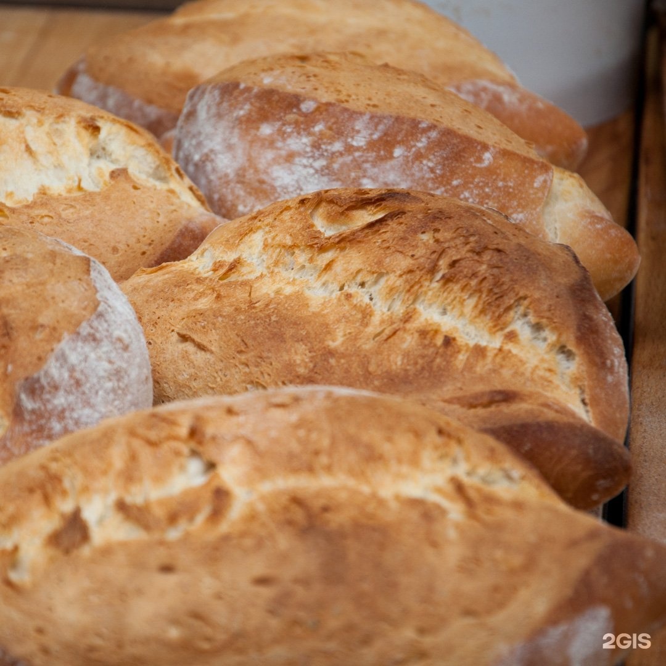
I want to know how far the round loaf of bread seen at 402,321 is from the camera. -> 63.0 centimetres
